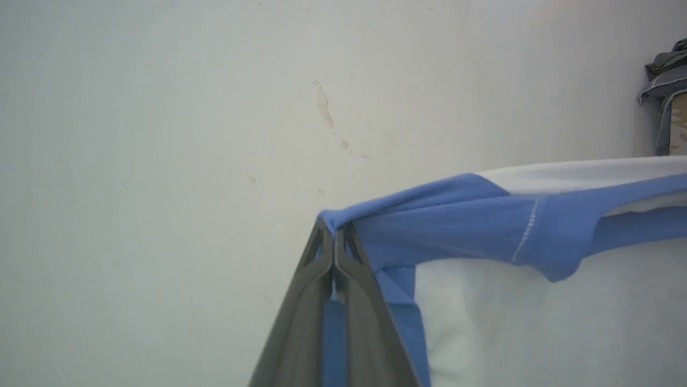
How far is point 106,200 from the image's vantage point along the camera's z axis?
0.39 meters

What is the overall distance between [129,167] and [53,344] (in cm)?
30.0

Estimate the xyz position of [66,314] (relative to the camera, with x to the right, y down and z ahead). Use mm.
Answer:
(-421, 194, 380)

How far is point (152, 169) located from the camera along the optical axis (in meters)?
0.40

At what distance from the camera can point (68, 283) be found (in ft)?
1.25

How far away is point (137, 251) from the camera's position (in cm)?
39.8

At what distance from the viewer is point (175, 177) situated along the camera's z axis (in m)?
0.41

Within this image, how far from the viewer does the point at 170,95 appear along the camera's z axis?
409mm

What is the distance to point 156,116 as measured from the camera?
1.327ft

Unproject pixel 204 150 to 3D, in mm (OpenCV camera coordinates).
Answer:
(-220, -60, 420)

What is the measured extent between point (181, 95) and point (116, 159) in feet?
0.45

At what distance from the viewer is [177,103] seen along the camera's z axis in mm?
411

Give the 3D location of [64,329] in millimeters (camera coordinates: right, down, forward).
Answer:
(-425, 217, 377)

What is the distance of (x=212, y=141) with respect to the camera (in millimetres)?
423
